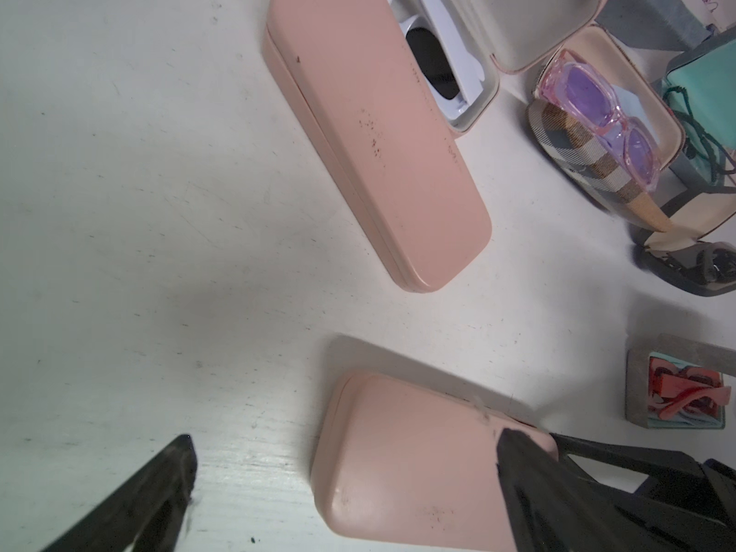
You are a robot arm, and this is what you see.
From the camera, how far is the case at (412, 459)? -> 0.162 m
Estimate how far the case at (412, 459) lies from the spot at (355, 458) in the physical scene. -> 0.032 m
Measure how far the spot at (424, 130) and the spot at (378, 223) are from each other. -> 0.059 m
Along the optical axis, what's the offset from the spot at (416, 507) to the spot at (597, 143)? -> 0.054 m
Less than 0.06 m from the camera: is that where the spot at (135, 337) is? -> No
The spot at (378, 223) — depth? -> 0.169 m
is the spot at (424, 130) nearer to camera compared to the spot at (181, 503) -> No
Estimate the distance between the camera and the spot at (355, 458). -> 0.150 m
